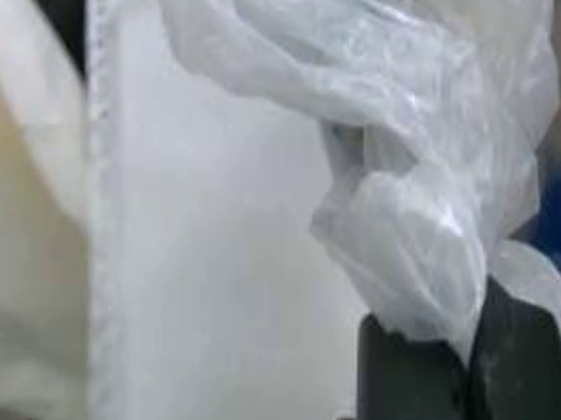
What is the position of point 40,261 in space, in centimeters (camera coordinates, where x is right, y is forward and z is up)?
(-5.6, 17.4, -1.0)

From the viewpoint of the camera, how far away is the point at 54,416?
0.621ft

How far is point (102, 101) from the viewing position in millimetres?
167

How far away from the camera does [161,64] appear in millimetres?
168

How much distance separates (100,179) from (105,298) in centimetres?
2.2

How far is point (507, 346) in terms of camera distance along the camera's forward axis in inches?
4.16

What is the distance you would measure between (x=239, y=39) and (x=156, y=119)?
57 mm

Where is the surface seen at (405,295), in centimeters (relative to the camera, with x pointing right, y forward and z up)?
(2.0, 10.8, -1.0)

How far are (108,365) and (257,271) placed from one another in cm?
3.3

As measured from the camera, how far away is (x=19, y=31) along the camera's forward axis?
16.0 cm

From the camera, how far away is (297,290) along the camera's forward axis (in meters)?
0.147

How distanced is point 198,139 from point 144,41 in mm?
24

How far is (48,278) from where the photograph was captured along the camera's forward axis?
0.176 m

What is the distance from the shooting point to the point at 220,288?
0.148m

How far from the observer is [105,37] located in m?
0.173

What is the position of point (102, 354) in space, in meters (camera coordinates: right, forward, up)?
(-0.035, 0.145, -0.022)

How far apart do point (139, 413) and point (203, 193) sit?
39 mm

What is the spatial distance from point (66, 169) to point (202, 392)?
5.1cm
